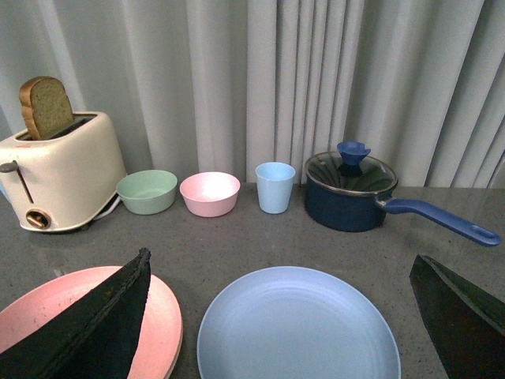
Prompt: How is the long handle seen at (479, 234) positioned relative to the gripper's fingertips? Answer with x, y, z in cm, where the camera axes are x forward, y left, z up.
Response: 30.9, -29.0, -3.2

